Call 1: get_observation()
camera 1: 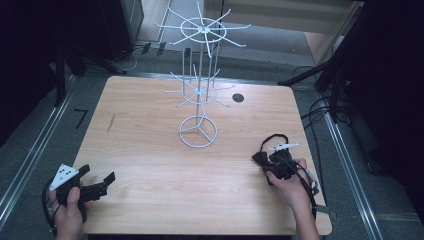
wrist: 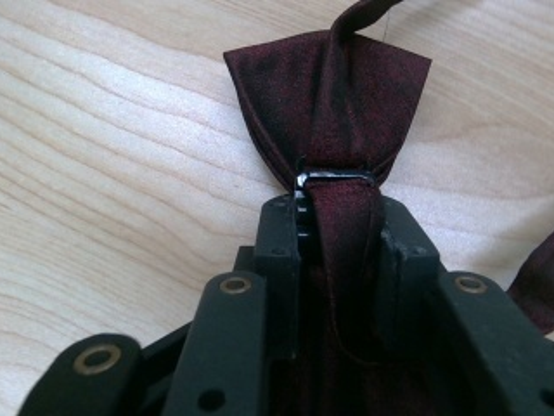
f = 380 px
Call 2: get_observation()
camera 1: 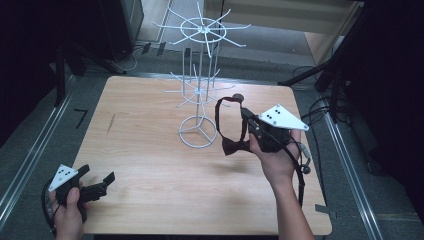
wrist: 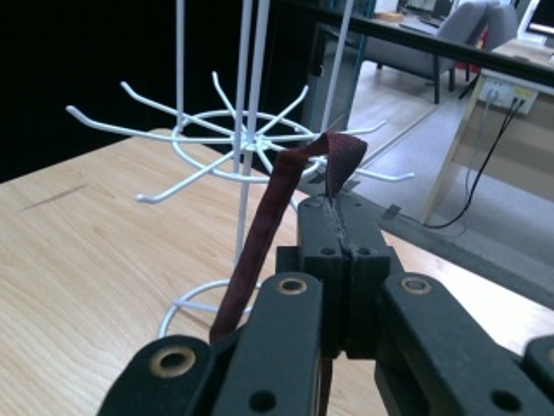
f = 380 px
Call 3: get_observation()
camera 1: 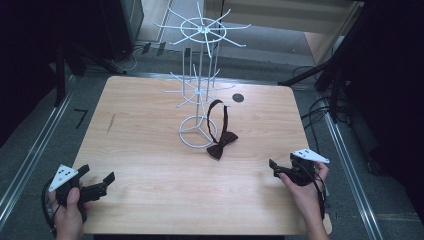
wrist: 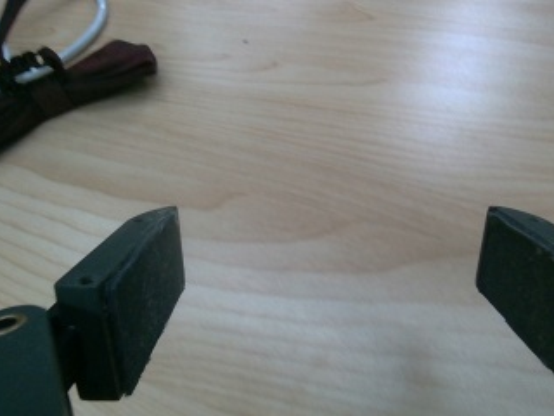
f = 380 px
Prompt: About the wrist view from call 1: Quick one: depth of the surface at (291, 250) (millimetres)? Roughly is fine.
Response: The depth is 73 millimetres.

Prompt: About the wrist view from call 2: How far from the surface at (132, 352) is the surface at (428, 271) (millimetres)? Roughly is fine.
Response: My estimate is 349 millimetres.

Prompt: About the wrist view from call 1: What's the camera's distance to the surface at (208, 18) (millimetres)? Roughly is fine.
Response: Close to 126 millimetres.

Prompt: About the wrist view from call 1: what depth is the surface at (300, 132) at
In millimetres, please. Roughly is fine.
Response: Maybe 92 millimetres.

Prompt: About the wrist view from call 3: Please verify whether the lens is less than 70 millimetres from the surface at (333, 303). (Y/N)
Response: N

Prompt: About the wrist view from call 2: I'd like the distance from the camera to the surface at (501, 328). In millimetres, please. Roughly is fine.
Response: About 404 millimetres.

